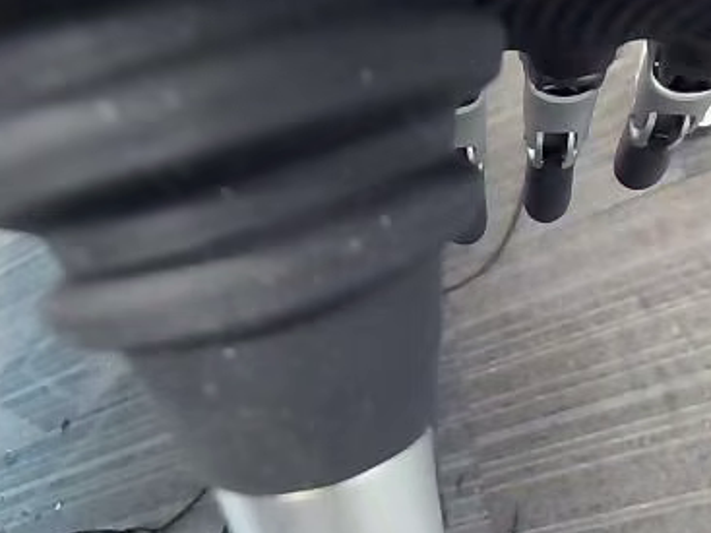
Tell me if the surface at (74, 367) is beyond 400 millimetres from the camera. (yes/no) Yes
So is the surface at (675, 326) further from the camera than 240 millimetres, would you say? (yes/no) Yes
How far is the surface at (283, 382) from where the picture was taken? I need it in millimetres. 56 millimetres
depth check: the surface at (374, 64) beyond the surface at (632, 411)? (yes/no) No
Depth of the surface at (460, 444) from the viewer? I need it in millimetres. 620 millimetres
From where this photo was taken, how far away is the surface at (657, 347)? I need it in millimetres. 563 millimetres
